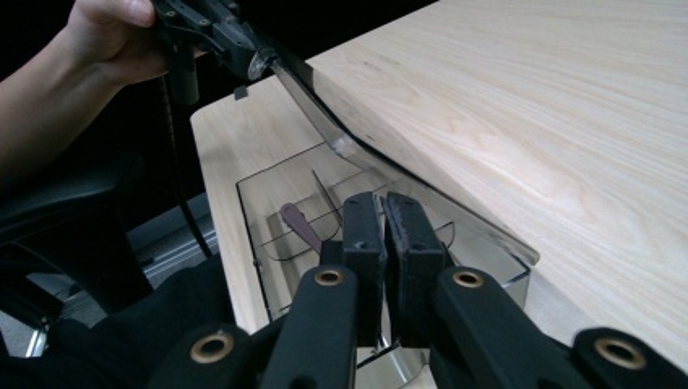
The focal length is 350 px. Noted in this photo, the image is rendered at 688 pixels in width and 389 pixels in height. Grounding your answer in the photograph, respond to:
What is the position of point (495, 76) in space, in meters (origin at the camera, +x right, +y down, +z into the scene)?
(0.166, -0.128, 0.382)

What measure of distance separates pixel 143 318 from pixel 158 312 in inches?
0.56

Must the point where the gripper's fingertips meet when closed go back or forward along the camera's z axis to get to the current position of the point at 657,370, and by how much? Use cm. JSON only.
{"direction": "back", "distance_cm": 6.3}

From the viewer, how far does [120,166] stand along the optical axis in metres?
0.366

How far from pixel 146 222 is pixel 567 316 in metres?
1.241

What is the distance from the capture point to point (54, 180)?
0.349m

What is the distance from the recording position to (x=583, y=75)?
341mm

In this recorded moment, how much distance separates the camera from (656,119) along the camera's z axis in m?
0.272

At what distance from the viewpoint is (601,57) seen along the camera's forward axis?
0.355 meters

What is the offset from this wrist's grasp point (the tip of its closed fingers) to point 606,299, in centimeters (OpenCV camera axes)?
(13.1, 4.9, 7.3)

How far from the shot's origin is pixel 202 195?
3.792 ft

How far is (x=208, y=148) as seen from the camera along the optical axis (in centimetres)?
44.1

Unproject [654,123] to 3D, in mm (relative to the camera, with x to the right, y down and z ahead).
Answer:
(239, -54, 269)

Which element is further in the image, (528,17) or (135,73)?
(528,17)

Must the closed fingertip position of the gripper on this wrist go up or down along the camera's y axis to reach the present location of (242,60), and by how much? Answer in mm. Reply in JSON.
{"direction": "up", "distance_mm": 94}

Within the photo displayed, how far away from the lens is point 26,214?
1.065 ft

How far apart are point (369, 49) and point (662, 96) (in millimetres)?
366

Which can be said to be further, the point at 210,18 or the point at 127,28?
the point at 127,28

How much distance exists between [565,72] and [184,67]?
14.33 inches

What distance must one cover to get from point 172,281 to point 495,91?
1.238 feet

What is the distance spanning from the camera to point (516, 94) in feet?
1.138

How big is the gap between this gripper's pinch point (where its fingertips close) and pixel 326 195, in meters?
0.196

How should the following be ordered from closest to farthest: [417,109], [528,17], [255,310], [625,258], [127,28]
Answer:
[625,258] < [255,310] < [127,28] < [417,109] < [528,17]

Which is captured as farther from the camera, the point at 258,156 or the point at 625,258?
the point at 258,156

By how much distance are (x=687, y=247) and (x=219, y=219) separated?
332 millimetres

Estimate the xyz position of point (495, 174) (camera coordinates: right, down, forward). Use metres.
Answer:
(0.119, -0.016, 0.275)

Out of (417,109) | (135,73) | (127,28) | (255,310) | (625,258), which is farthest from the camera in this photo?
(417,109)
